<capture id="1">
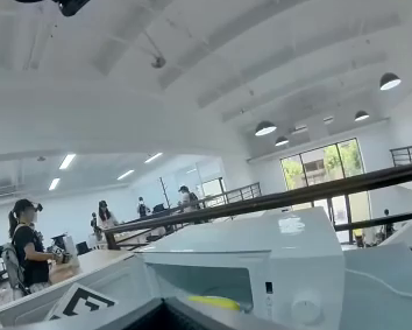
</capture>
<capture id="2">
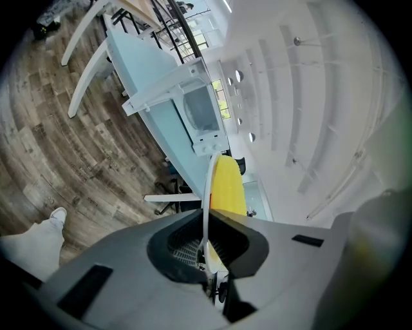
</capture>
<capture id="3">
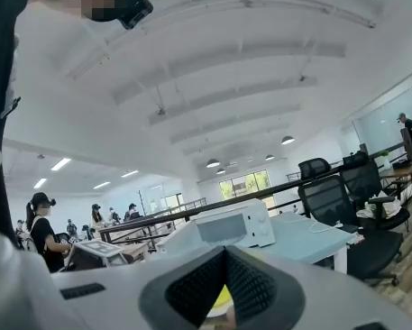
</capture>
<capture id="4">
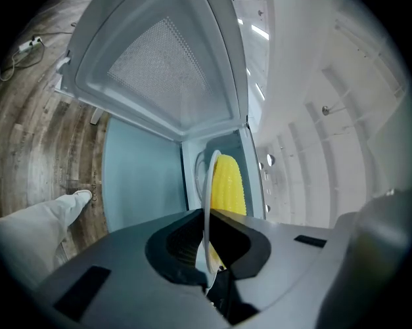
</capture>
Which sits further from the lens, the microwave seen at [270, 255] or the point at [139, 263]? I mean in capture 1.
the point at [139, 263]
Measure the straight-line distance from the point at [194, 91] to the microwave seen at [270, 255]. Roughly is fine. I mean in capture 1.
approx. 15 ft
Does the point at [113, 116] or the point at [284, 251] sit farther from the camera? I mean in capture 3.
the point at [113, 116]
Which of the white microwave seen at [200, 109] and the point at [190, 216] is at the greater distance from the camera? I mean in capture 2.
the white microwave seen at [200, 109]
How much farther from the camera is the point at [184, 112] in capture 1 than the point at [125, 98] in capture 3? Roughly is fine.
6 ft
